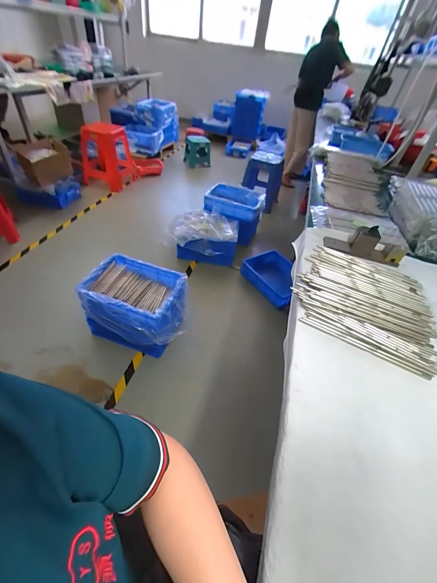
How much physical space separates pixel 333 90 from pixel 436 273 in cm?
204.6

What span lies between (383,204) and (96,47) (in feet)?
7.824

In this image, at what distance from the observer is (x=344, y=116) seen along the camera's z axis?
6.580 feet

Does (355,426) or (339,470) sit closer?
(339,470)

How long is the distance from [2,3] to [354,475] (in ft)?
7.332

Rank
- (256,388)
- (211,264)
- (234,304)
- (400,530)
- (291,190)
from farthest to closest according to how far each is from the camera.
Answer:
(291,190), (211,264), (234,304), (256,388), (400,530)

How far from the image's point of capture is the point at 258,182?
2319 millimetres

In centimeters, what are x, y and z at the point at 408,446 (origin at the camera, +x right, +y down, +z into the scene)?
(28.5, 23.4, 39.8)

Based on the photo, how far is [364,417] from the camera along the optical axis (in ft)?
1.388

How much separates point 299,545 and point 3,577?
0.982 feet

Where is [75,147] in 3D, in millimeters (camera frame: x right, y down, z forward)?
(-1236, -1240, 2289)

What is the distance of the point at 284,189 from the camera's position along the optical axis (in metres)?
2.551

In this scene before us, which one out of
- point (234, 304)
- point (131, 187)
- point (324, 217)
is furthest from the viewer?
point (131, 187)

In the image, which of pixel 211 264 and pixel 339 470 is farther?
pixel 211 264

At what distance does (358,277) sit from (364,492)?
46.3cm

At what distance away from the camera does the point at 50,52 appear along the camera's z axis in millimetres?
1776

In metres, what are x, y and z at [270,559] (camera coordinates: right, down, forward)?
(0.058, 0.299, 0.292)

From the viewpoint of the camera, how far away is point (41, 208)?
190.6cm

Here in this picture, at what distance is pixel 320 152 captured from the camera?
132.8cm

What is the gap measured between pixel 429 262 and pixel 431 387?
0.448 metres

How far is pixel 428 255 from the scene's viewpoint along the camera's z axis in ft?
2.579

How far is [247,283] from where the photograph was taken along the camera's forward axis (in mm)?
1750

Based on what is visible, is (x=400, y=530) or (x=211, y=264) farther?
(x=211, y=264)
